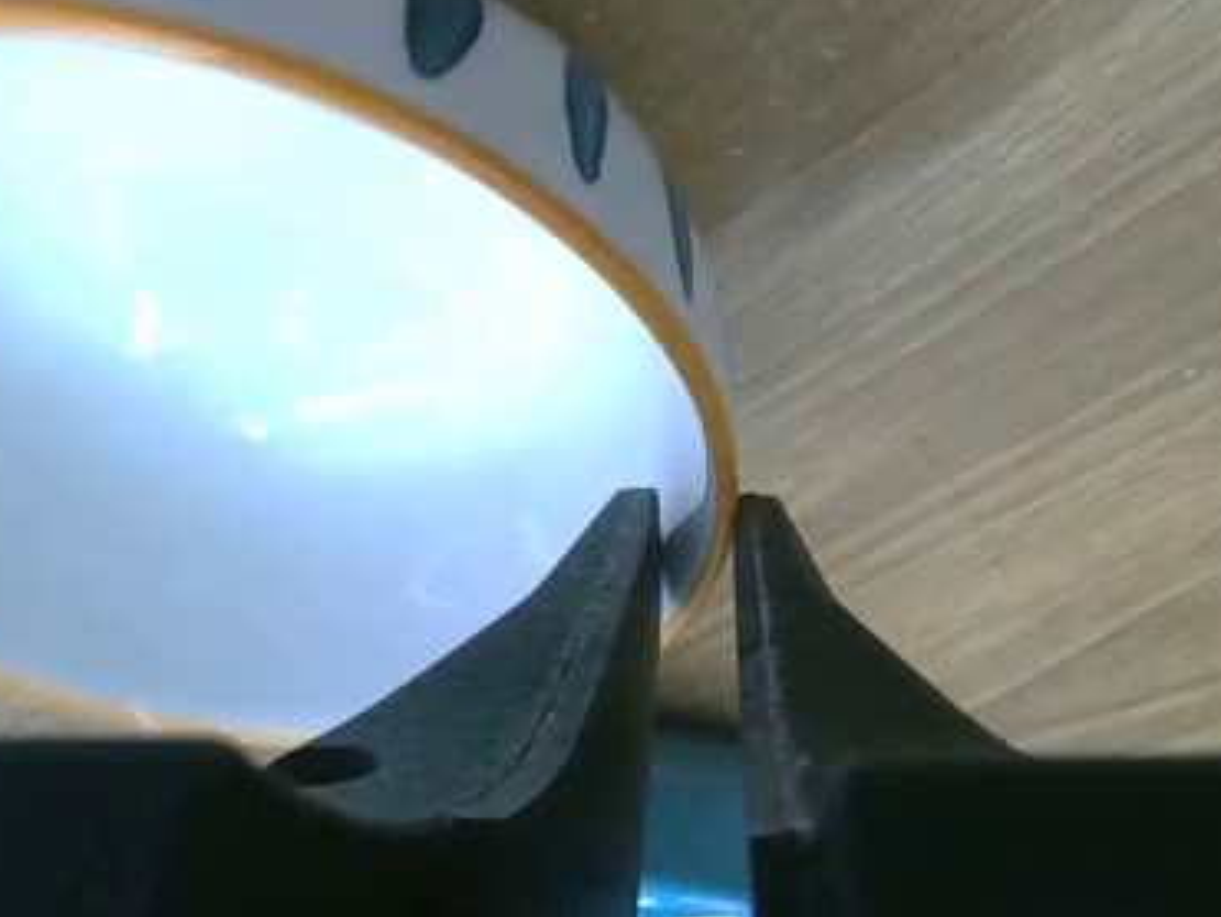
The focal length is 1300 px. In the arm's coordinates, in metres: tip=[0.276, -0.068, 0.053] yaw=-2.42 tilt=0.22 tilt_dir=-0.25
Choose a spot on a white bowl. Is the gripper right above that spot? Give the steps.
White bowl: at (196, 301)
Spot straight below the gripper: (696, 521)
Error right in the picture ~ -0.077 m
Error up in the picture ~ 0.001 m
Picture right, in the arm's axes = (cos(yaw), sin(yaw)) = (cos(-2.42), sin(-2.42)) = (-0.751, -0.661)
Picture up, in the arm's axes = (-sin(yaw), cos(yaw)) = (0.661, -0.751)
Move = error right * picture right + error up * picture up = -0.077 * (-0.751, -0.661) + 0.001 * (0.661, -0.751) = (0.058, 0.050) m
New position = tip + move = (0.276, -0.068) + (0.058, 0.050) = (0.334, -0.018) m
Length of the move = sqrt(0.058**2 + 0.050**2) = 0.077 m
Lined up (within 0.02 m)? 0.077 >= 0.02, so no
